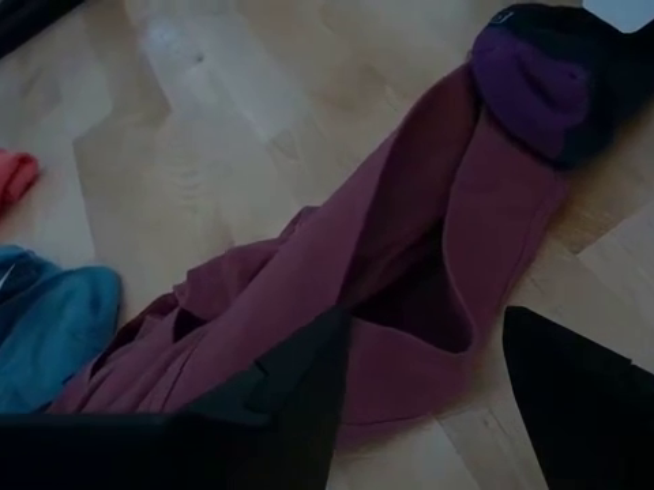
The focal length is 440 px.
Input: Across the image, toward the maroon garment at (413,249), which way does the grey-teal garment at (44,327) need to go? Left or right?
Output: Right
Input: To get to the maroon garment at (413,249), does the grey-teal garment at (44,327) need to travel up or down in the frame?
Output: Up
